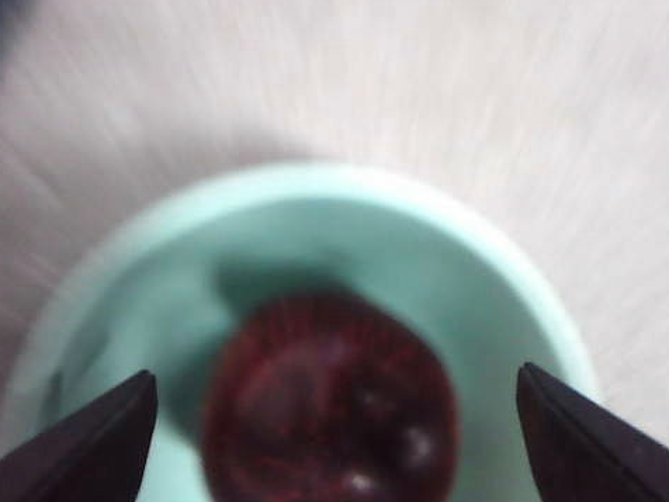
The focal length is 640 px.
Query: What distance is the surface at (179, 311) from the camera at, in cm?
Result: 17
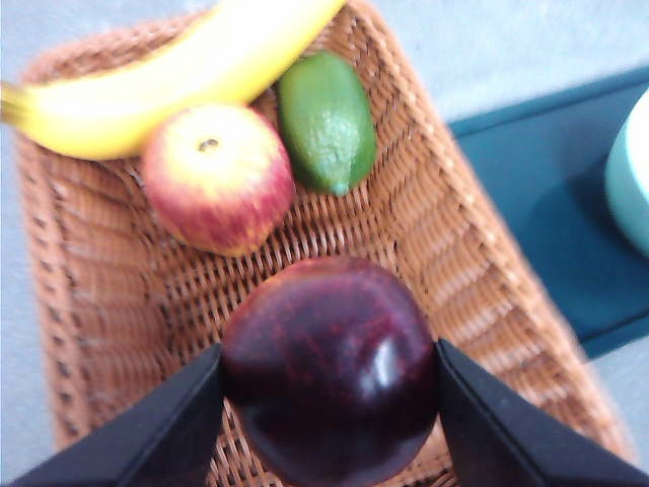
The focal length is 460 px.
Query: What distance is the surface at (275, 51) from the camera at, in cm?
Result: 23
